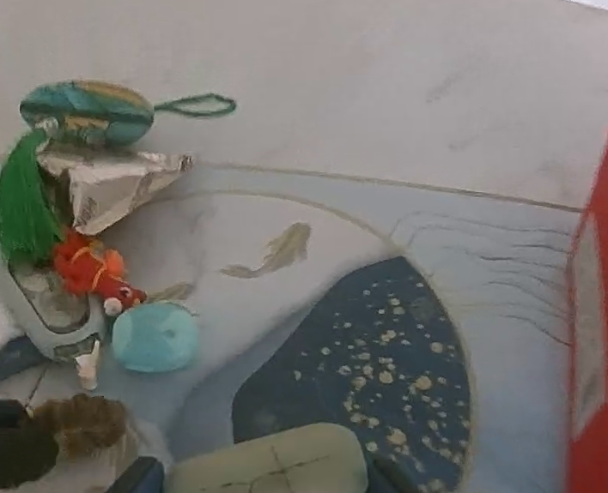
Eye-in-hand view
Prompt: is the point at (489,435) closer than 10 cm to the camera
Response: nope

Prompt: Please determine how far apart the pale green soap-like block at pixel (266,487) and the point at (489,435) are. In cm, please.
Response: 15 cm

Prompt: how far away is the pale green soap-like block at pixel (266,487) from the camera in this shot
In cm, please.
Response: 13 cm

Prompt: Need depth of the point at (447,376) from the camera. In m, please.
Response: 0.27 m

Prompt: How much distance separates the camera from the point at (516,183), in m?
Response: 0.36 m

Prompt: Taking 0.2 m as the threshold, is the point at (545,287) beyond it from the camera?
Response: yep

